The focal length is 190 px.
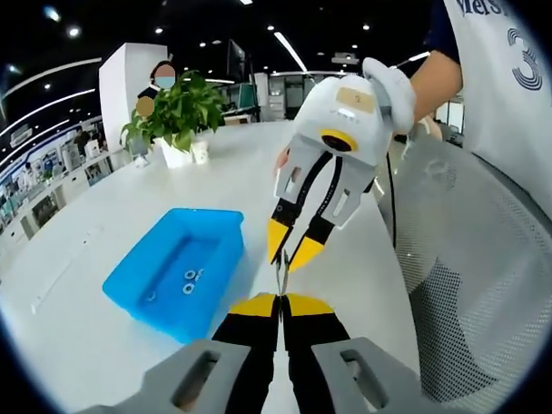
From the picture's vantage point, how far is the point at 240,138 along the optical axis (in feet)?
3.287

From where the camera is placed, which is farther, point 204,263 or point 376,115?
point 204,263

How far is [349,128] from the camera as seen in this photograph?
101 mm

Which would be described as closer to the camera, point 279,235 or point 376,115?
point 376,115

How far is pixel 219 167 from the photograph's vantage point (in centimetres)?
57.6

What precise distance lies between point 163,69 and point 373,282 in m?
1.796

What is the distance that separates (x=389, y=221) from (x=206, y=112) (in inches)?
23.30

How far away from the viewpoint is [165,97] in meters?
0.488

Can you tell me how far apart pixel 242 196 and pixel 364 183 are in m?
0.277

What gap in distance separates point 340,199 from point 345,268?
0.319 ft

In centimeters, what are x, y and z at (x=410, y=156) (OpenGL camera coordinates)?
(24.1, 9.1, -27.3)

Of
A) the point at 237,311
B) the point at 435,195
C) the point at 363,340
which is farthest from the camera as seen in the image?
the point at 435,195

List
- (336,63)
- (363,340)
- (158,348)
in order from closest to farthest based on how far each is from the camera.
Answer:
(363,340) < (158,348) < (336,63)

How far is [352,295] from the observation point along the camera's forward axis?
17.7cm

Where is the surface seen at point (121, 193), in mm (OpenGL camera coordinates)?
(-512, 45, -481)

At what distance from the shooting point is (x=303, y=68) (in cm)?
409.8

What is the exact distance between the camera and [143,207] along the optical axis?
38.2 centimetres

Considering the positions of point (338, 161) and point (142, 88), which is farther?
point (142, 88)

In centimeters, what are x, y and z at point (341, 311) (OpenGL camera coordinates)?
(6.5, -10.4, -16.2)

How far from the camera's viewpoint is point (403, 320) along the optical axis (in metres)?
0.137

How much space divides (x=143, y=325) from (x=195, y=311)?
9.0 centimetres

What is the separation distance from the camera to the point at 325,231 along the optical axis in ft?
0.558

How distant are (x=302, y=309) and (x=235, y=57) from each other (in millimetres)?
1866
